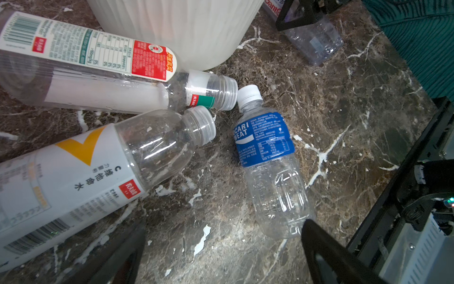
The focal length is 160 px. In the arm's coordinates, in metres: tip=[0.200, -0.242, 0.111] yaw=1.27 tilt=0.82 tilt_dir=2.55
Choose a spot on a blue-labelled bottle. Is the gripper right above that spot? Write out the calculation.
Blue-labelled bottle: pixel (265, 147)
Where the gripper would land: (194, 210)
Offset right in the image ≈ 0.060 m
Offset up in the image ≈ 0.060 m
Image right, in the arm's axes = (cos(yaw), sin(yaw)) = (cos(1.27), sin(1.27)) = (0.296, 0.955)
Image up, in the arm's axes = (-sin(yaw), cos(yaw)) = (-0.955, 0.296)
Move = offset right · image right + offset up · image up = 0.060 · (0.296, 0.955) + 0.060 · (-0.955, 0.296) = (-0.040, 0.075) m
Goal = tip + move = (0.200, -0.242) + (-0.040, 0.075) = (0.160, -0.167) m
Distance to move = √((-0.040)² + 0.075²) = 0.085 m
Lined up (within 0.02 m)? 0.085 ≥ 0.02, so no
